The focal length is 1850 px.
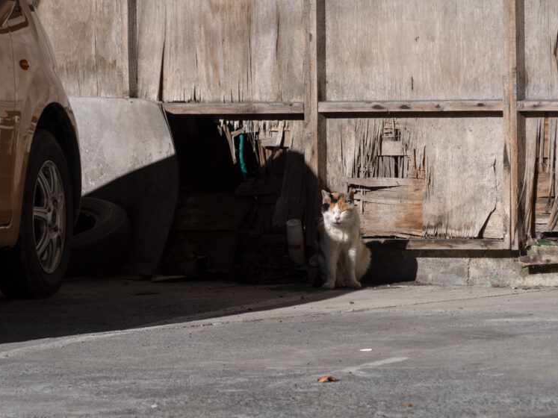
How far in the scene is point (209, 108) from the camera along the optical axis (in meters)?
16.7

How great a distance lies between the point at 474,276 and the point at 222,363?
26.8ft

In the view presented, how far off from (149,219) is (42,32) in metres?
4.97

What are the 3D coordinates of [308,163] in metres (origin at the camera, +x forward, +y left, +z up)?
(16.28, -0.26, 0.40)

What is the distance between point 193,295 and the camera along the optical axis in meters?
13.7

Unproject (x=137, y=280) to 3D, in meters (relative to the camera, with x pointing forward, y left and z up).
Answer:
(15.99, 1.22, -0.62)

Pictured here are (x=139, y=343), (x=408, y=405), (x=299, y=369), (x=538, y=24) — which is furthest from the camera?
(x=538, y=24)

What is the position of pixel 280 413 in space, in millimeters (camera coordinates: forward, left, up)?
(5773, -5, -636)

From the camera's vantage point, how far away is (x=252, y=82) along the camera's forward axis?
16.7 metres

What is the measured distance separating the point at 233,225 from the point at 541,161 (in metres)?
3.11

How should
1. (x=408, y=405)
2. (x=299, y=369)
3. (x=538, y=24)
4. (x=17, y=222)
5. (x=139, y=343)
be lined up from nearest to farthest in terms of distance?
(x=408, y=405), (x=299, y=369), (x=139, y=343), (x=17, y=222), (x=538, y=24)

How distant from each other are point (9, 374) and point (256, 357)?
120 centimetres

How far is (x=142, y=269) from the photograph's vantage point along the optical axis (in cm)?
1647

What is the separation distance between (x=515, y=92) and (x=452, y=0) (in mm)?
1051

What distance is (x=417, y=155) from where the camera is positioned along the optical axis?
15.9m

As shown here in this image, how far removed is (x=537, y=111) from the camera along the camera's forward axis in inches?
597

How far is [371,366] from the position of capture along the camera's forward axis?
7.34 metres

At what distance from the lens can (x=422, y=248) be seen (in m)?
15.7

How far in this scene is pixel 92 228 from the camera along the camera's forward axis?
15.6 metres

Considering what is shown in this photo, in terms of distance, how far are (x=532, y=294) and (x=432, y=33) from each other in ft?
10.1

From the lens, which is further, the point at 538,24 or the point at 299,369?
the point at 538,24

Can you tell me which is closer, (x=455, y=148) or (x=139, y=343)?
(x=139, y=343)

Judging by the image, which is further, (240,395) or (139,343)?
(139,343)
